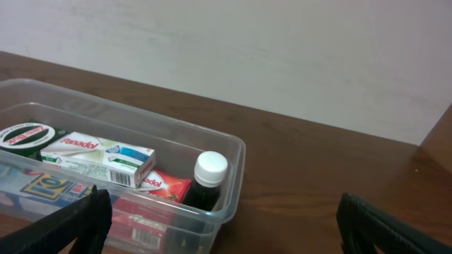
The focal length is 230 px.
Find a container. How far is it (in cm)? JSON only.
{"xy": [71, 110], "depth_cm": 30.9}
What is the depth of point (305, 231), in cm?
31.1
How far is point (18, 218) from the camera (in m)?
0.245
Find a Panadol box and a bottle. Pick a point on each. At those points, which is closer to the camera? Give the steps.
Panadol box: pixel (118, 162), depth ~ 26.0 cm
Bottle: pixel (210, 166), depth ~ 21.8 cm
Comparison: 21.8 < 26.0
Closer: bottle
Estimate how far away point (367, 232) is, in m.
0.076
